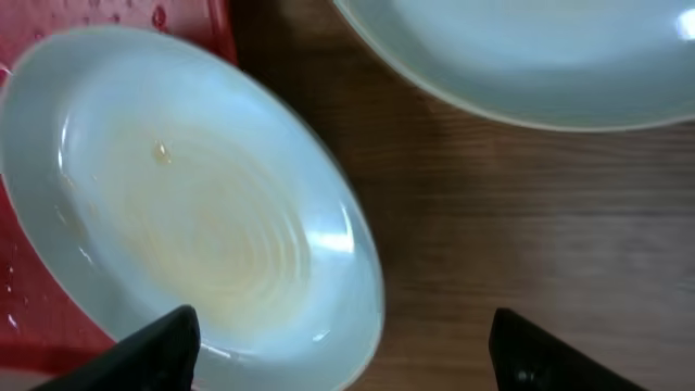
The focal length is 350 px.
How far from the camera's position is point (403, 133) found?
143mm

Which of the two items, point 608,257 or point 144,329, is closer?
point 144,329

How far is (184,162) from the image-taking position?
0.152 meters

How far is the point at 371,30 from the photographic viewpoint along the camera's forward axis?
11.8cm

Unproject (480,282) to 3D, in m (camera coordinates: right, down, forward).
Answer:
(0.066, 0.043, 0.169)

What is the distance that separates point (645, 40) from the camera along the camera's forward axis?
11.4 cm

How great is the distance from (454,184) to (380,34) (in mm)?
68

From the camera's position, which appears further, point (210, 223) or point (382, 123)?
point (210, 223)

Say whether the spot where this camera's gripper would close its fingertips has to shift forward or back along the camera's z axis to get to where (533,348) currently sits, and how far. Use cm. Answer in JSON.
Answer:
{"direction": "back", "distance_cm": 2.1}

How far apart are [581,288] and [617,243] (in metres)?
0.027

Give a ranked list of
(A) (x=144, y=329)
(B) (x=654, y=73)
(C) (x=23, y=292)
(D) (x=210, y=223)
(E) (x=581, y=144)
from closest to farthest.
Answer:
(A) (x=144, y=329) < (B) (x=654, y=73) < (E) (x=581, y=144) < (D) (x=210, y=223) < (C) (x=23, y=292)

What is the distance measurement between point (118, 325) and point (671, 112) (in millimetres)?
249

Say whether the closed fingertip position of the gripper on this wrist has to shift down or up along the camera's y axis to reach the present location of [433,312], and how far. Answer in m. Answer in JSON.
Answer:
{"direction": "down", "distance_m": 0.026}

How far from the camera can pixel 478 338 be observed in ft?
0.608

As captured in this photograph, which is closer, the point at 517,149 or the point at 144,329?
the point at 144,329

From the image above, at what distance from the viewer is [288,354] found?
0.176 meters

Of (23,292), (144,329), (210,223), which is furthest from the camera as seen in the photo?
(23,292)

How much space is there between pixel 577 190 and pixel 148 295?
0.694 ft

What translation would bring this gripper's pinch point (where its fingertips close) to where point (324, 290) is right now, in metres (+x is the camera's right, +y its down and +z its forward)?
(-0.009, 0.010, 0.069)

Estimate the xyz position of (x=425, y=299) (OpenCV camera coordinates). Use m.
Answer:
(0.041, 0.053, 0.179)

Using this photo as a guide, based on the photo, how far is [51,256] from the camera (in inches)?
6.80

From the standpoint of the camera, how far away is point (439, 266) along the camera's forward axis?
169mm

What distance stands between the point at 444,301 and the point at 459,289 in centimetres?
1.1

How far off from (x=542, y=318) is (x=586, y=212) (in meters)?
0.061

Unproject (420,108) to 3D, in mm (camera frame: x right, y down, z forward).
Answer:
(30, -34, 138)

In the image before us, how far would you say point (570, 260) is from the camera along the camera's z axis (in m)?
0.156

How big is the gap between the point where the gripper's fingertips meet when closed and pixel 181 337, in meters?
0.040
